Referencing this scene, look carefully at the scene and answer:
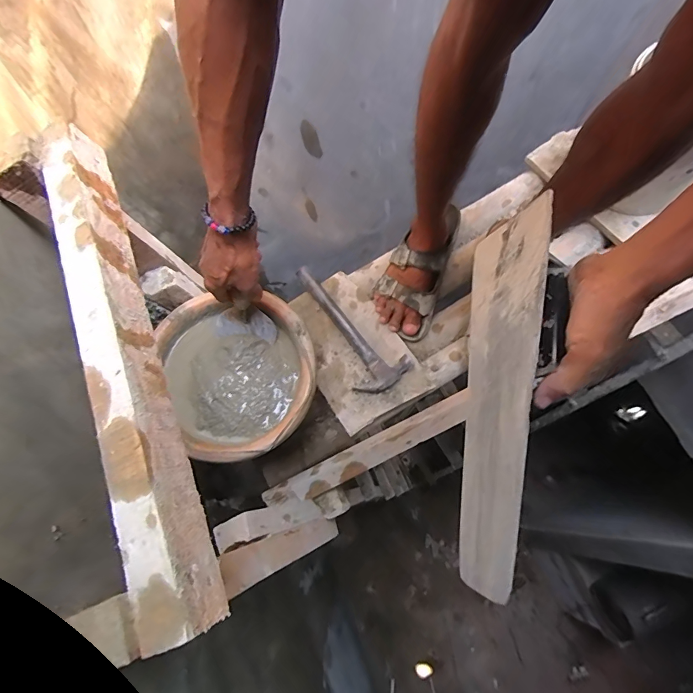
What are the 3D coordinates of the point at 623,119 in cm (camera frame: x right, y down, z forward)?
(28.9, -23.7, 43.1)

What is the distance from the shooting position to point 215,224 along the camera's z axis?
0.440 meters

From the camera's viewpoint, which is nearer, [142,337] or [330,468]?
[142,337]

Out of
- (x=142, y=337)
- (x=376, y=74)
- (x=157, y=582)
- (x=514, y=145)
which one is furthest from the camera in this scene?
(x=514, y=145)

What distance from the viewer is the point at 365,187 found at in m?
1.144

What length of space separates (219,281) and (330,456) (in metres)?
0.389

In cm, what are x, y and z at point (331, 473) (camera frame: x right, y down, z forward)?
(-2.6, 22.1, 71.7)

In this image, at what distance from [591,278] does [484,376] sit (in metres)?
0.108

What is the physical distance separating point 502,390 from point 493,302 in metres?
0.083

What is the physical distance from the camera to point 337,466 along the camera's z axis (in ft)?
2.356

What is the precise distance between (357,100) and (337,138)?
3.69 inches

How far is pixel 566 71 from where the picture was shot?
1095 millimetres

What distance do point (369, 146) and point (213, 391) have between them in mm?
739

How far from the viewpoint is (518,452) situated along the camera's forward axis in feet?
0.949

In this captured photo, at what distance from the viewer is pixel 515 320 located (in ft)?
1.054

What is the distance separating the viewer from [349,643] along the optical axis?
1.998 meters

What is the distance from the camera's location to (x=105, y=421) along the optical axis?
0.315 m

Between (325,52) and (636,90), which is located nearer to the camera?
(636,90)

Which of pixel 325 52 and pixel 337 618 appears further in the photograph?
pixel 337 618

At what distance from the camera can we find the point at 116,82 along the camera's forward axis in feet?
2.140

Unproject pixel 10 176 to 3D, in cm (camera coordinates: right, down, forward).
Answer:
(-33.5, -17.0, 41.2)

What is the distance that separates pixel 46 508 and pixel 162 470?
0.334 feet

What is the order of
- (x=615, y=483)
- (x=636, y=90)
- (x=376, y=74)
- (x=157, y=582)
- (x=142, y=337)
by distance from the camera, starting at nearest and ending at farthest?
(x=157, y=582) → (x=142, y=337) → (x=636, y=90) → (x=376, y=74) → (x=615, y=483)
